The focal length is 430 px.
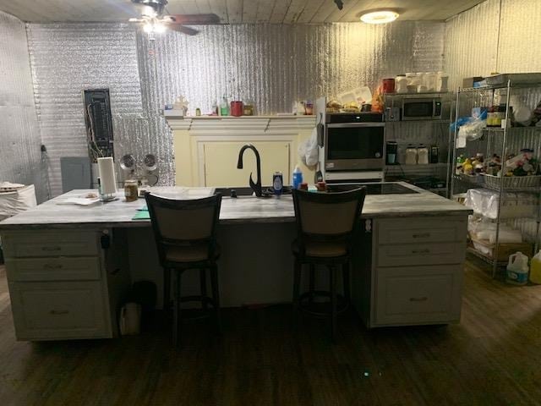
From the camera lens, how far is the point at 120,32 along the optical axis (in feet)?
15.9

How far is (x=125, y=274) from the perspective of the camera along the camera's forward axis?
9.24 feet

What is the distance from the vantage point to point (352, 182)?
4.62 m

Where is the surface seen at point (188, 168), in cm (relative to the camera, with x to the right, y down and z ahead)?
(-95, -40, 504)

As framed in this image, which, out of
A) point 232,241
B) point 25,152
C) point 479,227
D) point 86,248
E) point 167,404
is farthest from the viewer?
point 25,152

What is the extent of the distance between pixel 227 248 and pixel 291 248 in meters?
0.43

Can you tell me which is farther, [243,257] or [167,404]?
[243,257]

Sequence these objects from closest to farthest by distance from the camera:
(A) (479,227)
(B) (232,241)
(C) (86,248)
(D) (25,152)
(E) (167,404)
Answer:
(E) (167,404) → (C) (86,248) → (B) (232,241) → (A) (479,227) → (D) (25,152)

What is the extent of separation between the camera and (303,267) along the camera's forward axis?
9.84 ft

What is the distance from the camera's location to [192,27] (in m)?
4.86

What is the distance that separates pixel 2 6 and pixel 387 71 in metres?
4.08

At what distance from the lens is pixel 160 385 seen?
2205 mm

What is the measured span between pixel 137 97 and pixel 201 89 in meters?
0.75

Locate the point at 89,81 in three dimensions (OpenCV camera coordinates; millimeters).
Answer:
(-2076, -1389, 4941)

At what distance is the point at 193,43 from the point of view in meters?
4.92

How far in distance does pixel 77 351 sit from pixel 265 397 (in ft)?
3.94

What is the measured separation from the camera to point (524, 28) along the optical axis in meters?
3.62

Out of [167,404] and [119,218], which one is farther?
[119,218]

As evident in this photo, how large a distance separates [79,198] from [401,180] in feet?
11.0

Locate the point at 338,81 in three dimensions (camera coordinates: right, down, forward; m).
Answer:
(0.80, -1.43, 5.09)

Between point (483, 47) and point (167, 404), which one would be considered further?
point (483, 47)

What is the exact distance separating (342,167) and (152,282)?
243cm

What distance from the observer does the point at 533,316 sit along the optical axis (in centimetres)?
292
